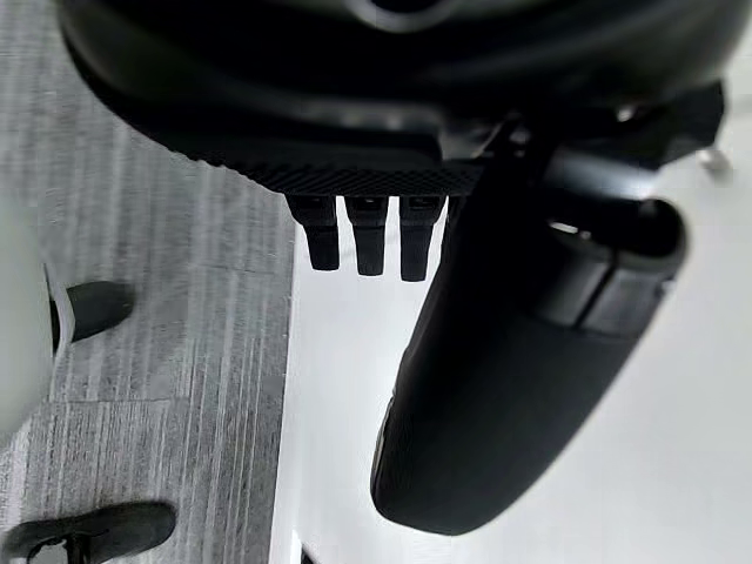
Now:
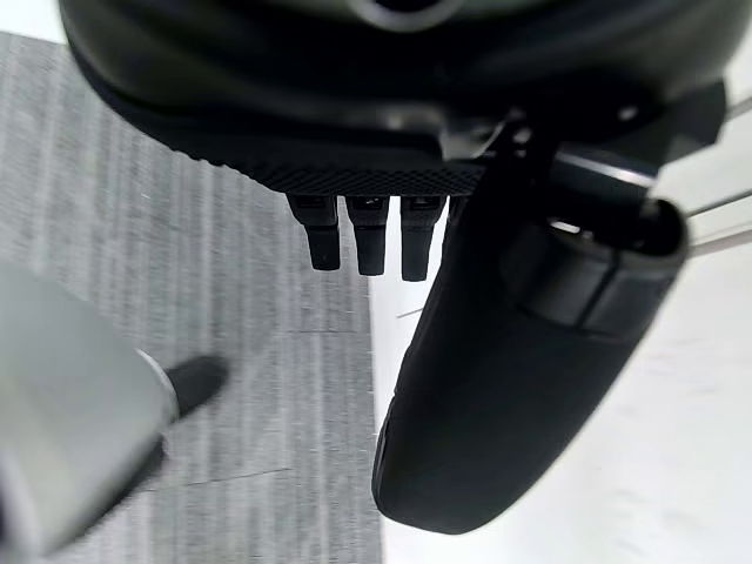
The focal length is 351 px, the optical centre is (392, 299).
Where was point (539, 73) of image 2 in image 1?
on the gripper
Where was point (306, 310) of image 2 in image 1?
[225, 245]
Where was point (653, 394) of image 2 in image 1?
hidden
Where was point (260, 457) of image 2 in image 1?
[158, 383]
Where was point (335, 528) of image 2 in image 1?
[230, 457]
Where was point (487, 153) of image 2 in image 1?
on the gripper
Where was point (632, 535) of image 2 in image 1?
hidden
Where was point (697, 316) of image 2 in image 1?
hidden
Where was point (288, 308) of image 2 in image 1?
[206, 240]
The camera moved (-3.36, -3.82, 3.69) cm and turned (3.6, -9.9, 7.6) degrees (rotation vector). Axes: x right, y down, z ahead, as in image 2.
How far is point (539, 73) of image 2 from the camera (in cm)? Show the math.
In image 1: it moves with the camera, so can't triangulate
Estimated depth: about 4.2 cm
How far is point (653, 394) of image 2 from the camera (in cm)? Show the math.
In image 1: hidden, so can't triangulate
Estimated depth: about 22.1 cm
